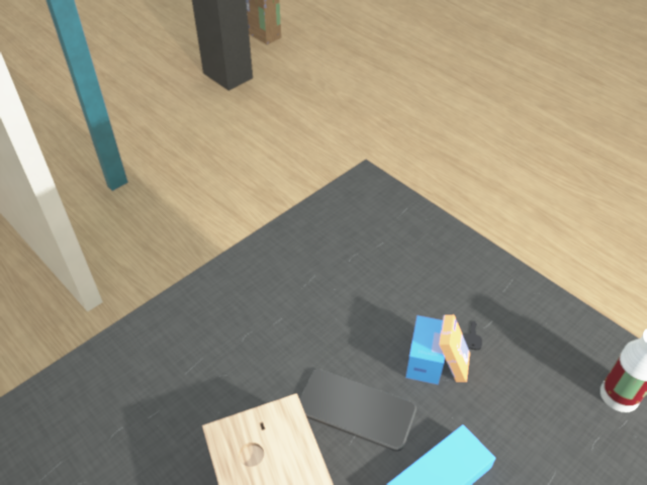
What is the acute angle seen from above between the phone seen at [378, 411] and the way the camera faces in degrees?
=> 68
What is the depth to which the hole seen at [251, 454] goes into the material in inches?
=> 0.3
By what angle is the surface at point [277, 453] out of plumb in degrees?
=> 90
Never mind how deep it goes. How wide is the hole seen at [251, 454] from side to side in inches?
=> 1.1
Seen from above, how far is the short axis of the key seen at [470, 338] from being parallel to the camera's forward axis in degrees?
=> 79
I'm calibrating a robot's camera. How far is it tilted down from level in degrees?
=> 48
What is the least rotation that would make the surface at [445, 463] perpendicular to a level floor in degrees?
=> 90
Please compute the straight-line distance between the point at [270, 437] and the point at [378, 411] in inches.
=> 6.1
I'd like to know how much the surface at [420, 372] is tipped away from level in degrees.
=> 90
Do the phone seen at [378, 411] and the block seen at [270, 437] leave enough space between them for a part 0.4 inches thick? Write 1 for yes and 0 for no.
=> 0
